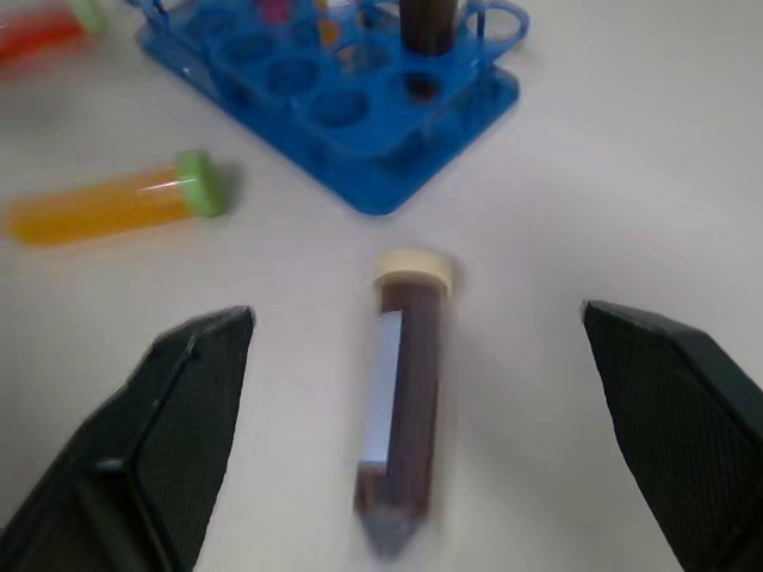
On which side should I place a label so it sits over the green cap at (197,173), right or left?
left
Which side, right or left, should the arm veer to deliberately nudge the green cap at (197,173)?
left
